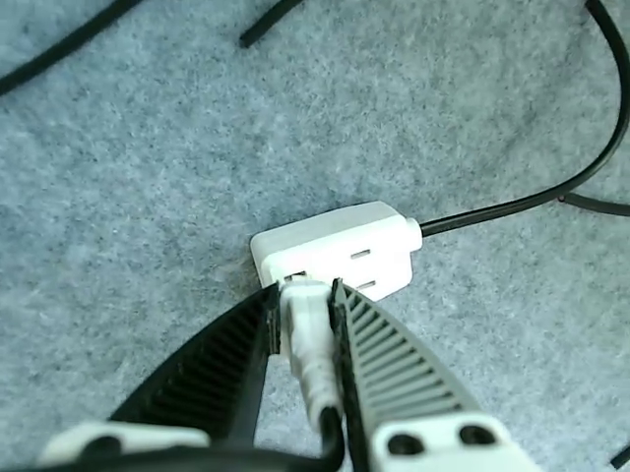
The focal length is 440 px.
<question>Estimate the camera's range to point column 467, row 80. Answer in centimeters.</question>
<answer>about 15 centimeters</answer>
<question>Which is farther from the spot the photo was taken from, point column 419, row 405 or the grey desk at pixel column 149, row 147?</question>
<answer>the grey desk at pixel column 149, row 147</answer>
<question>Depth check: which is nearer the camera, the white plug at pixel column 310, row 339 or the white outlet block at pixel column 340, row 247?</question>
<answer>the white plug</answer>
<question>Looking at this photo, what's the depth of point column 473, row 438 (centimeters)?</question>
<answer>about 7 centimeters</answer>
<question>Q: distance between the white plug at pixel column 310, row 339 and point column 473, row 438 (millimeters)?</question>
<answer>about 47 millimeters</answer>
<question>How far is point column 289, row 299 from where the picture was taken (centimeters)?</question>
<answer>about 12 centimeters</answer>
